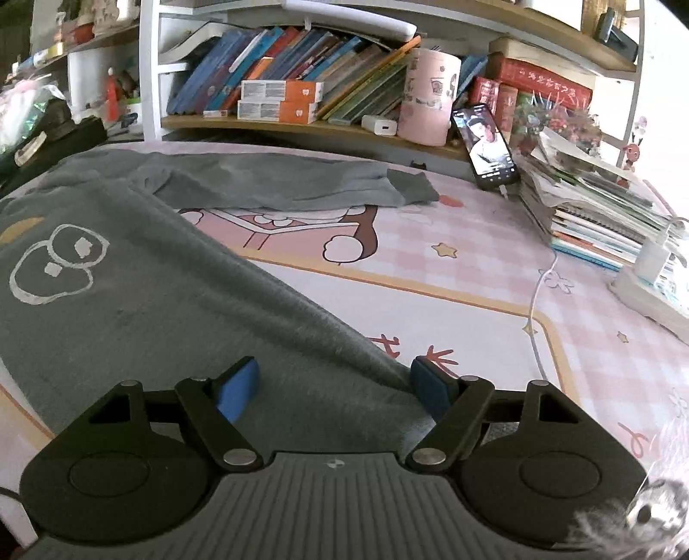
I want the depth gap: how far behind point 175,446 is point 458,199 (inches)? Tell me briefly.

14 inches more distance.

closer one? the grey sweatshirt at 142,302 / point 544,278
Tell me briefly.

The grey sweatshirt at 142,302.

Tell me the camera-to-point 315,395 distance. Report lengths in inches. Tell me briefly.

Somewhere near 5 inches.

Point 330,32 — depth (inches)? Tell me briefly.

Estimated at 18 inches.

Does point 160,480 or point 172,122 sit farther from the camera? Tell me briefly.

Point 172,122 is further away.

